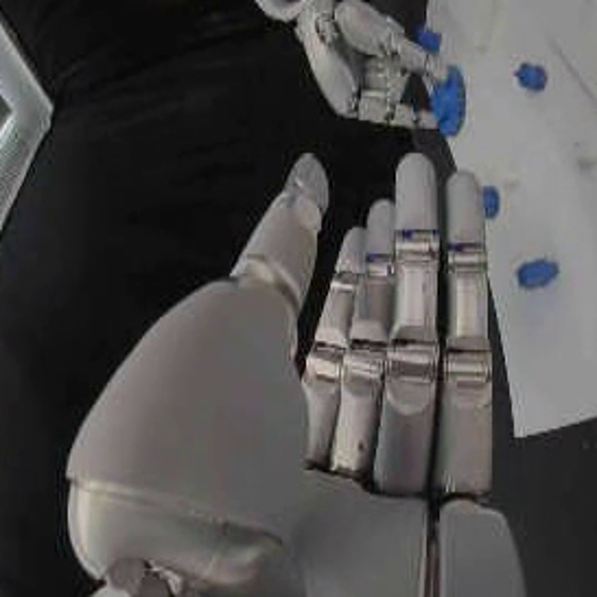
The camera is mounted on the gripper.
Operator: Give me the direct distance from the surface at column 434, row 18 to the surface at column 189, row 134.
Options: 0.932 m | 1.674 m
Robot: 0.932 m
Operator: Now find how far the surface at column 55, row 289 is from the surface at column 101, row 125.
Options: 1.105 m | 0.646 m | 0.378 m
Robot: 0.646 m
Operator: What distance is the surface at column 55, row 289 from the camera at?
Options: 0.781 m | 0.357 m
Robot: 0.781 m
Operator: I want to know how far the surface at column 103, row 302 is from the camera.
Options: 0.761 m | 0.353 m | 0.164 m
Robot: 0.761 m
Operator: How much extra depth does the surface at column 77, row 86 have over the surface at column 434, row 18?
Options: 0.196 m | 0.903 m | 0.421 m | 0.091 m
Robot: 0.903 m
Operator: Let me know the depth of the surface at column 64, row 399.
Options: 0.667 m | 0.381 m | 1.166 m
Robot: 0.667 m
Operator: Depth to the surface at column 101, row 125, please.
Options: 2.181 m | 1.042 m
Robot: 1.042 m
